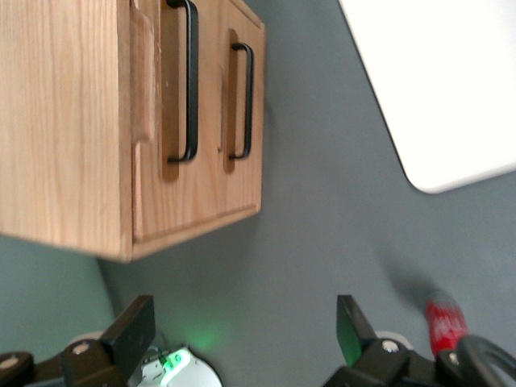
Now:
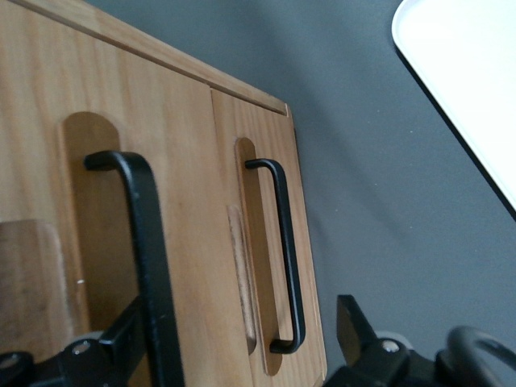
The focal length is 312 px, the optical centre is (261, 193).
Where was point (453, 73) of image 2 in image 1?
[367, 21]
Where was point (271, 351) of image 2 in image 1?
[229, 159]
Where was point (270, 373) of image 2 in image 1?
[227, 171]
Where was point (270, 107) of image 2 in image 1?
[252, 20]
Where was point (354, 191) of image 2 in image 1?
[296, 91]
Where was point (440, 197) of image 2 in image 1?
[346, 100]
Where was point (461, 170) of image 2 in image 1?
[360, 84]
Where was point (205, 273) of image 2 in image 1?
[204, 89]
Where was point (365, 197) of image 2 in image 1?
[303, 96]
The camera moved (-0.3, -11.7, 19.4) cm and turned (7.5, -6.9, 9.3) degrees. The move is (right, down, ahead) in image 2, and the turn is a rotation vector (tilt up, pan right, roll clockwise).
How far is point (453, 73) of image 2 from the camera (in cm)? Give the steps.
Same point in image 1: (367, 21)
Lens distortion: small
Without the rotation = (367, 21) rotated by (-7.5, 6.9, -9.3) degrees = (376, 48)
Disparity in x = 376 - 453 = -77 px
Pixels from centre = 376 - 261 = 115 px
Depth = (focal length · move right - pixels from centre · move ahead) / disparity = (312 · (-0.3) - 115 · 19.4) / (-77) = (-93.6 - 2231) / (-77) = -2324.6 / (-77) = 30.2 cm
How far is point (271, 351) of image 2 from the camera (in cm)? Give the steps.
Same point in image 1: (229, 159)
Lens distortion: small
Without the rotation = (229, 159) rotated by (-7.5, 6.9, -9.3) degrees = (265, 202)
Disparity in y = 202 - 351 = -149 px
Pixels from centre = 202 - 193 = 9 px
Depth = (focal length · move down - pixels from centre · move ahead) / disparity = (312 · (-11.7) - 9 · 19.4) / (-149) = (-3650.4 - 174.6) / (-149) = -3825 / (-149) = 25.7 cm
